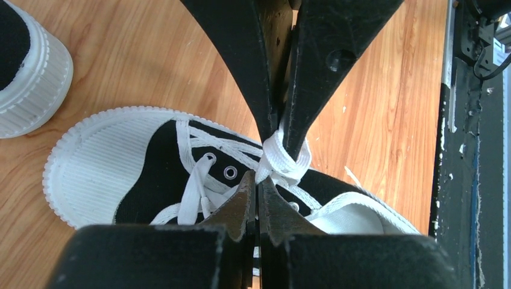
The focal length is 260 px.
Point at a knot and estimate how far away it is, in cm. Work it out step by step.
Position in the image: (277, 167)
Opposite edges: (263, 153), (309, 165)
Apparent size = √((309 - 263)² + (165 - 153)²) = 48 px
Physical size ≈ 2.2 cm
Distance from the camera = focal length · physical size / apparent size = 260 · 2.2 / 48 = 11.9 cm
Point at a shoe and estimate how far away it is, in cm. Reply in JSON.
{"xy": [36, 62], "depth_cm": 13.3}
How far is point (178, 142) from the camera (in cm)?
15.8
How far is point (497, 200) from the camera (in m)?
0.334
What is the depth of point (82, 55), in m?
0.183
